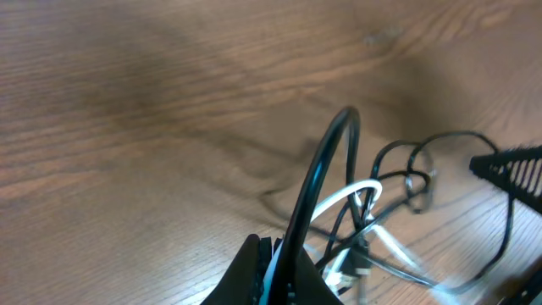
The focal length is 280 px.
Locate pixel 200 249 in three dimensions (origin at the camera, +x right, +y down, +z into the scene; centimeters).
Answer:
(-7.7, 10.2, 29.0)

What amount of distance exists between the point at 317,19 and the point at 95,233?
1.252 feet

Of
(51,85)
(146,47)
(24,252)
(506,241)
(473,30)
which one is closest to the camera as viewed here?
(24,252)

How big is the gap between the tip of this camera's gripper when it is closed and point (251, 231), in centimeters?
22.2

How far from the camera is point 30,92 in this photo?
0.892ft

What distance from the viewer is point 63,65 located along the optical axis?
0.28 m

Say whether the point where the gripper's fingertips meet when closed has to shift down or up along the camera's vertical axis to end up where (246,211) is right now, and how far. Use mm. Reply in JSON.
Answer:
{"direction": "down", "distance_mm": 32}

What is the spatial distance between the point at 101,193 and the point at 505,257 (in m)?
0.55

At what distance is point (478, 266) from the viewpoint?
0.39 metres

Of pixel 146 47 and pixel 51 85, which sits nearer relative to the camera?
pixel 51 85

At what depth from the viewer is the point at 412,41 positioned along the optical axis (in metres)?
0.44

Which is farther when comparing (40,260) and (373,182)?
(373,182)

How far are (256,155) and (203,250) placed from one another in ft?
0.39

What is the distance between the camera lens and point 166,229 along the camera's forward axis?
28.4cm

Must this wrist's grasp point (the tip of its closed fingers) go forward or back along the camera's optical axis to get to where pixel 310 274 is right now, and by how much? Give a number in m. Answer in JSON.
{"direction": "back", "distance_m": 0.029}

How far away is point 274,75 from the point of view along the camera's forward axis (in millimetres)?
357

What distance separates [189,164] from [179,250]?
90 millimetres

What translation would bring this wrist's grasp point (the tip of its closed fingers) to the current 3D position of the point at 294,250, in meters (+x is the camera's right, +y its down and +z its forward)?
(0.007, -0.006, -0.017)

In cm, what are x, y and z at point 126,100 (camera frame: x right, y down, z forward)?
(-15.9, -5.7, 29.7)

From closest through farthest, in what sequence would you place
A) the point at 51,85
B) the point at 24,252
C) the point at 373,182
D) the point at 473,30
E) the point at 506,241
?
the point at 24,252, the point at 51,85, the point at 373,182, the point at 506,241, the point at 473,30

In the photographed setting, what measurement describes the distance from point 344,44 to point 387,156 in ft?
0.57

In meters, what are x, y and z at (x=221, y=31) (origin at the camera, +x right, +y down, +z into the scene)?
(-0.065, -0.153, 0.347)

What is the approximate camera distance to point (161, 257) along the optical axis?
27.8 cm

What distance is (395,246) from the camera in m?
0.36

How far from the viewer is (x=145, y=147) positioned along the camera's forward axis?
293 millimetres

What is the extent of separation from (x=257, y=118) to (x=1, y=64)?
10.28 inches
